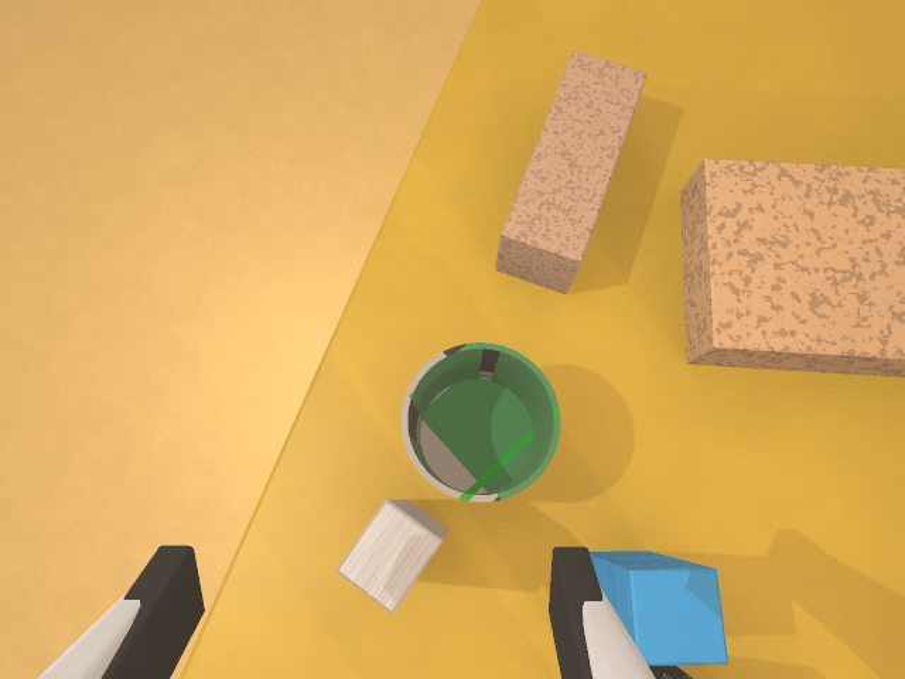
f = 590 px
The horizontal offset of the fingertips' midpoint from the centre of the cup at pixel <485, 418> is 4.3 cm.
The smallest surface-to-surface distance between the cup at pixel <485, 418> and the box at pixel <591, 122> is 4.3 cm.
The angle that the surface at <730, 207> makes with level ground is 0 deg.
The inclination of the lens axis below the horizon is 75 deg.
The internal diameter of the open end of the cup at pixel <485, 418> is 4.4 cm.
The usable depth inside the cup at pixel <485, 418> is 4.3 cm.
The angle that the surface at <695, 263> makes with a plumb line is 0 deg.
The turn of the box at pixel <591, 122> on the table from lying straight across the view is 69 deg.
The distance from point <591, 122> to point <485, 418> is 11.8 cm.
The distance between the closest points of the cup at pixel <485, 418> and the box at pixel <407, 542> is 1.0 cm.
